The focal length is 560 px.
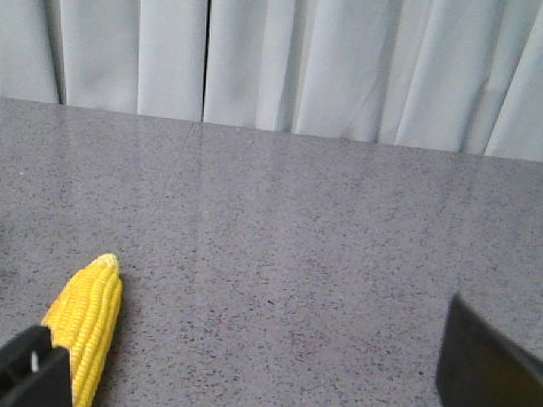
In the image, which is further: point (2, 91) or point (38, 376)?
point (2, 91)

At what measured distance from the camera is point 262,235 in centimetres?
55.9

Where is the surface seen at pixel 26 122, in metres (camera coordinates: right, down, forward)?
(-0.315, -0.105, 0.715)

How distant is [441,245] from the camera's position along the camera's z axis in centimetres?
58.3

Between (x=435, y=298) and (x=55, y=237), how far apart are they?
1.140 ft

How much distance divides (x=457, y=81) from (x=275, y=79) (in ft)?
0.77

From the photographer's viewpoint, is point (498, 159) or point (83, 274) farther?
point (498, 159)

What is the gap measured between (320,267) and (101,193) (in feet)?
0.80

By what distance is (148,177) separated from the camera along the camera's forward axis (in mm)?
630

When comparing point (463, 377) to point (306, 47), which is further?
point (306, 47)

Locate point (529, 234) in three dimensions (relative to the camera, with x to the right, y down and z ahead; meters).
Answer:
(0.276, 0.033, 0.626)

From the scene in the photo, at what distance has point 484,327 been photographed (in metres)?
0.11

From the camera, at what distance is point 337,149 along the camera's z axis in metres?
0.76

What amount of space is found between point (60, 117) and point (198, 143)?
0.626ft

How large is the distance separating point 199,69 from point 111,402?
0.49 m

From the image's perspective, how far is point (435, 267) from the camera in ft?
1.79

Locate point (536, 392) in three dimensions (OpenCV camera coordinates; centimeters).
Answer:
(3.8, 2.7, 8.4)

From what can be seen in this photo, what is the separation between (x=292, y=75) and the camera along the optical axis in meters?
0.76

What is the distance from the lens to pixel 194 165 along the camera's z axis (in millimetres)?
668

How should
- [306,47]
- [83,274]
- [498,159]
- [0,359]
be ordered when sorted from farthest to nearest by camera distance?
[498,159] > [306,47] > [83,274] > [0,359]

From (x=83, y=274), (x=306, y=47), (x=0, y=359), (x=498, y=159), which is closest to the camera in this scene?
(x=0, y=359)

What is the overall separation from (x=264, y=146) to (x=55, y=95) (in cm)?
30.2

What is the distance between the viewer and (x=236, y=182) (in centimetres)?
64.4
